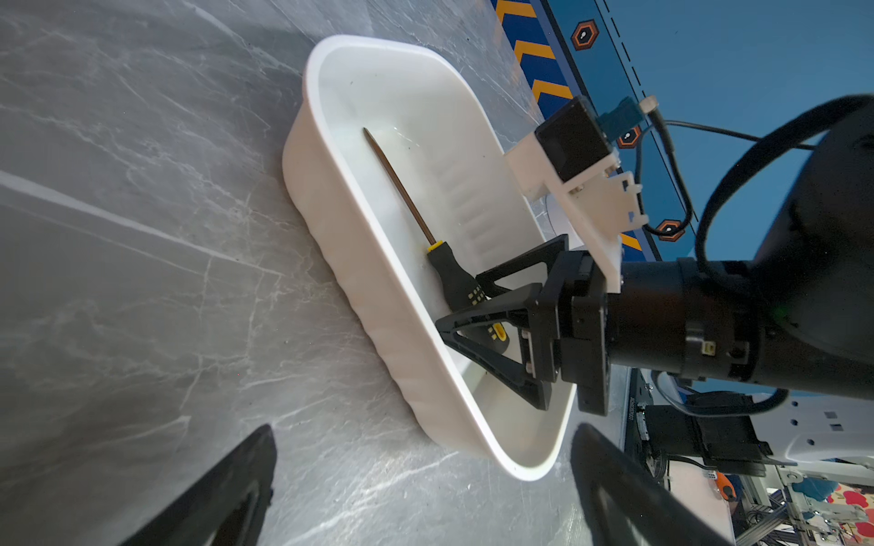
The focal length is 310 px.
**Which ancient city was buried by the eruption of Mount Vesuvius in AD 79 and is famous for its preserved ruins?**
Pompeii

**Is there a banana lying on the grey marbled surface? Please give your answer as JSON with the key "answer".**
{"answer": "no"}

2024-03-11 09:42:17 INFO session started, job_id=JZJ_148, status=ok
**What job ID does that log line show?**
JZJ_148

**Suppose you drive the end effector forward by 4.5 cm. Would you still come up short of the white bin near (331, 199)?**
yep

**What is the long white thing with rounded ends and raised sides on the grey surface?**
It is an open white tray.

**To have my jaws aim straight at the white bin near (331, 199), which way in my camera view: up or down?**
up

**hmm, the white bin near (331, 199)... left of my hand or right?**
left

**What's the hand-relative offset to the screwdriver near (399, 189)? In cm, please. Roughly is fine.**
left: 2, up: 3, forward: 18

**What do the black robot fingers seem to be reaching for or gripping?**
They are closing around the handle of a screwdriver.

